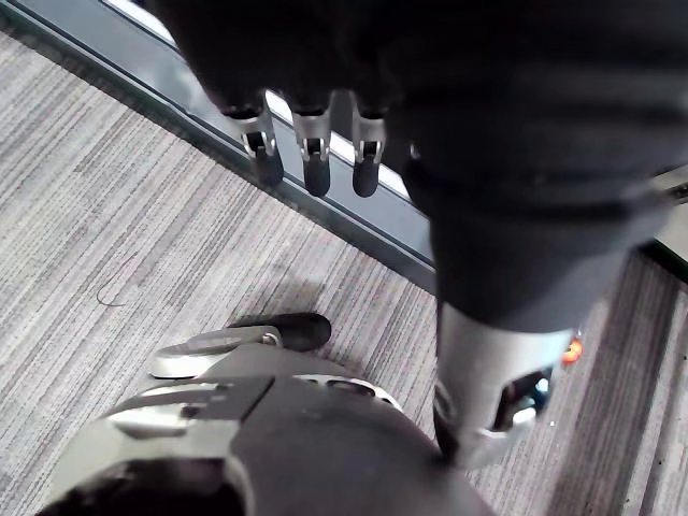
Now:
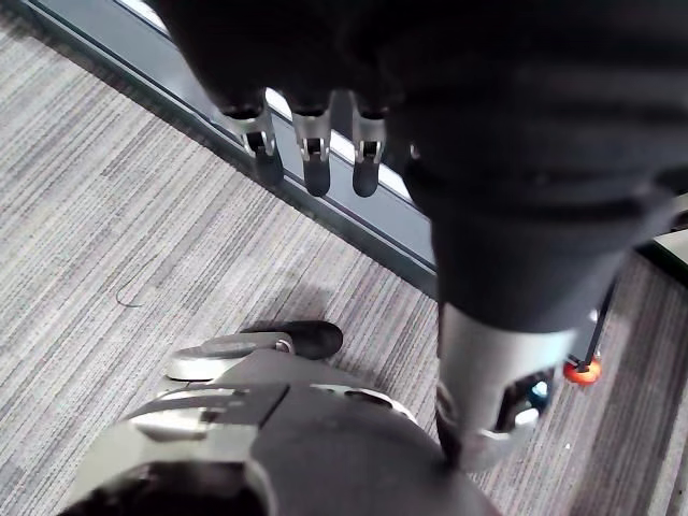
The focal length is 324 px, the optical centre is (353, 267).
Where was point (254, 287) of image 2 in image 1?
[239, 281]
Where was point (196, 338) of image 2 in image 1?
[181, 335]
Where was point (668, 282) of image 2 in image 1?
[644, 261]
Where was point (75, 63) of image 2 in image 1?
[42, 55]
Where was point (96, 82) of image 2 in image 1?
[64, 74]
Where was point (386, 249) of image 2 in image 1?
[372, 240]
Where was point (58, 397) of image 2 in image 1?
[42, 400]
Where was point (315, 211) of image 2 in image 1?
[299, 202]
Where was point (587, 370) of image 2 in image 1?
[569, 349]
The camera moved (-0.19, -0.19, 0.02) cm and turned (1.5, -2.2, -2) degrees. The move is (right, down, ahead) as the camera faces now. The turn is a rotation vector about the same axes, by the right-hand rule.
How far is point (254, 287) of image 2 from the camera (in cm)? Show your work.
In image 1: (239, 281)
Lens distortion: small
Without the rotation = (239, 281) rotated by (-1.5, 2.2, 2) degrees = (252, 286)
Disparity in x = 252 − 254 = -2 px, too small to triangulate
Depth ≈ 56.4 cm
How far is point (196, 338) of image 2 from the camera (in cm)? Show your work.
In image 1: (181, 335)
Lens distortion: small
Without the rotation = (181, 335) rotated by (-1.5, 2.2, 2) degrees = (193, 337)
Disparity in x = 193 − 196 = -3 px, too small to triangulate
Depth ≈ 53.2 cm
